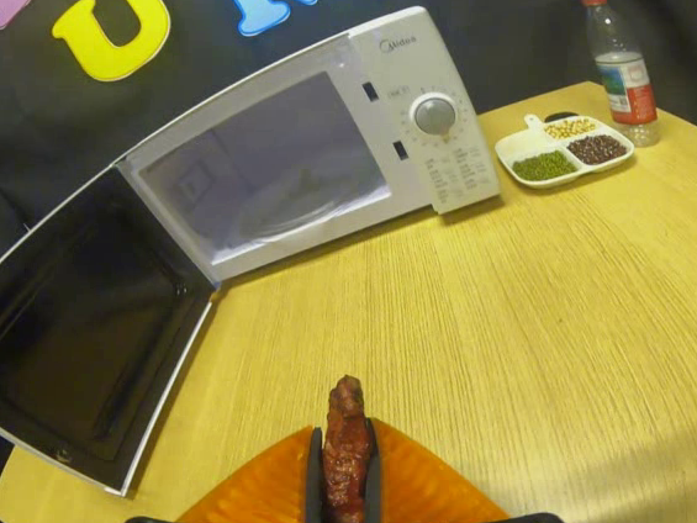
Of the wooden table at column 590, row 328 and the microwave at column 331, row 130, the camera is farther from the microwave.
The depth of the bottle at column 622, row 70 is 30.5 cm.
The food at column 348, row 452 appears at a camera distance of 11.5 cm.
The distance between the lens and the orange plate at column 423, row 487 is 9.3 cm.
